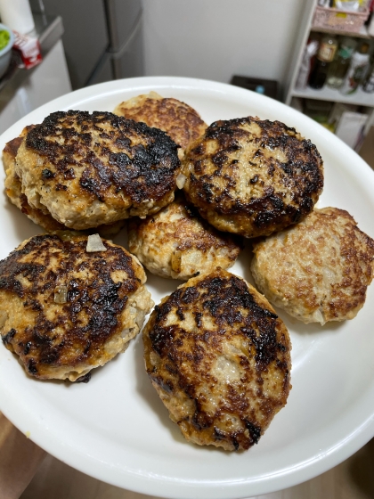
Query: Length of the straight line joining the storage shelf unit at (344,33) and the small red item on shelf at (27,51)? Round it. Reply in plain English.
Result: As the crow flies, the storage shelf unit at (344,33) to the small red item on shelf at (27,51) is 4 feet.
Query: Would a ruler show the small red item on shelf at (27,51) as wider than 0.1 feet?
Result: Yes
Query: Which is nearer in depth, the small red item on shelf at (27,51) or the storage shelf unit at (344,33)? Reply in plain English.
Result: In this photo, of the small red item on shelf at (27,51) and the storage shelf unit at (344,33), the one closer to the camera is the small red item on shelf.
